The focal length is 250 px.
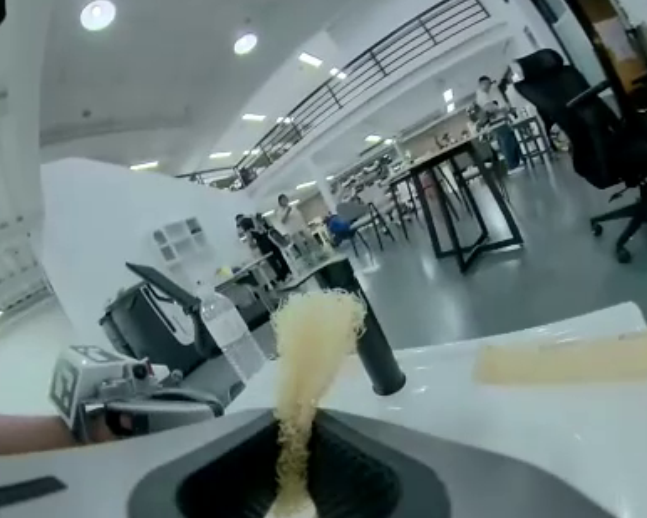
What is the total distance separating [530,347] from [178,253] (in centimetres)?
435.1

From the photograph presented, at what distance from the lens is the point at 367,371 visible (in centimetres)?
29.1

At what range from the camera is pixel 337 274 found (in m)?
0.262

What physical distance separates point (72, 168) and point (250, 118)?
14.409 feet

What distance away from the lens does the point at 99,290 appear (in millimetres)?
2487

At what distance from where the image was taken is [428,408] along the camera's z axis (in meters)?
0.244

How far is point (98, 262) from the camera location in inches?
102.36

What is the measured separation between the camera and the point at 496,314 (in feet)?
3.507

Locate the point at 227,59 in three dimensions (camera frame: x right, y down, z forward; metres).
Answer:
(-1.942, -4.340, 4.491)

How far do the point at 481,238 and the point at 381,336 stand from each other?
196.0 cm

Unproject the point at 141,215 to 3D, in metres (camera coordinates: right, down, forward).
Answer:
(-2.864, -0.754, 3.434)

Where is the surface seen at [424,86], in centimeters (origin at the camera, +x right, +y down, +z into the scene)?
(209.0, -350.8, 454.6)

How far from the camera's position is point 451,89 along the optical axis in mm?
4478

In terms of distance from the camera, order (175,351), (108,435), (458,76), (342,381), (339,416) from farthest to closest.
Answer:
(458,76)
(175,351)
(342,381)
(108,435)
(339,416)

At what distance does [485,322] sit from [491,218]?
1.448m

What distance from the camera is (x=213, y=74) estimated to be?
4683 millimetres

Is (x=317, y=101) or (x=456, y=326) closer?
(x=456, y=326)

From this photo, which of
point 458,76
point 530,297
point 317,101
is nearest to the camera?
point 530,297

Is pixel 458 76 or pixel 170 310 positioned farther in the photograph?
pixel 458 76

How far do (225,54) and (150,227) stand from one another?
3.982 meters

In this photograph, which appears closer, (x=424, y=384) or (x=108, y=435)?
(x=108, y=435)

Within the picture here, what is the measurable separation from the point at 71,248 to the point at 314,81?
229.11 inches

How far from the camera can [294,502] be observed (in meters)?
0.083
